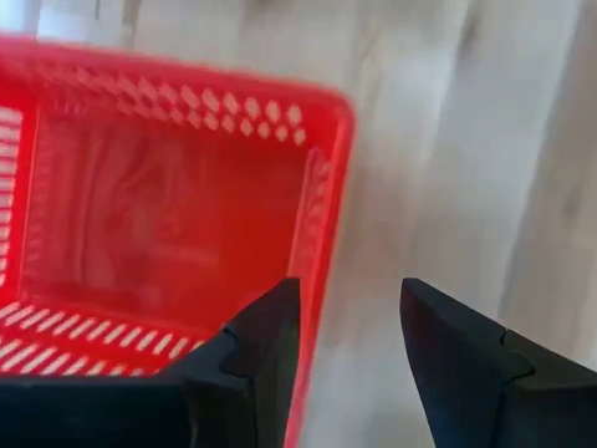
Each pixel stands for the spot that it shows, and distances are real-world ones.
**How distant is point (439, 123) from point (171, 192)?**
12.0 centimeters

**hey which is further back, point (439, 123) or point (260, 427)**
point (439, 123)

**How far is point (442, 264) from point (260, 427)?**
13.0 centimeters

**Let me know the depth of point (442, 264).**
17.0 centimeters

**Compute the depth of point (286, 393) in camera coordinates.**
8.6 centimeters

**Roughly how far is point (286, 393) from point (105, 18) in the actual scene?**
17.8 centimeters

**Could you estimate how far point (224, 29) is from the camera?**
17.4 centimeters

**Find the depth of point (105, 18).**
18.0 centimeters

